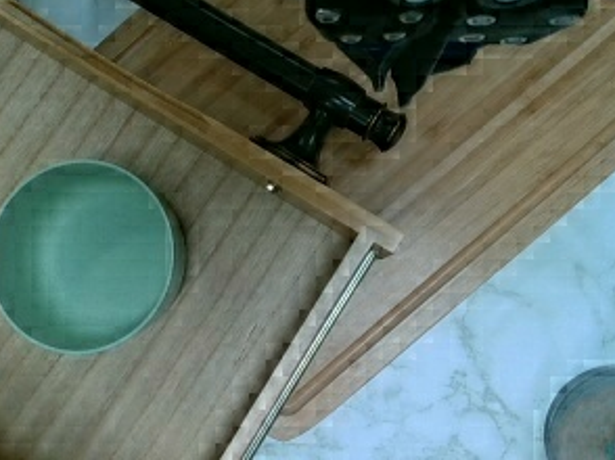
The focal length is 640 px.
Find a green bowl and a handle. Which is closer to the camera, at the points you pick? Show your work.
Green bowl: at (84, 258), depth ≈ 42.4 cm
Handle: at (233, 38), depth ≈ 37.8 cm
Compare the depths: 37.8 < 42.4
Closer to the camera: handle
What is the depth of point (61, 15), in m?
0.466
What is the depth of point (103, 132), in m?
0.441
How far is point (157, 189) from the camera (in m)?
0.432
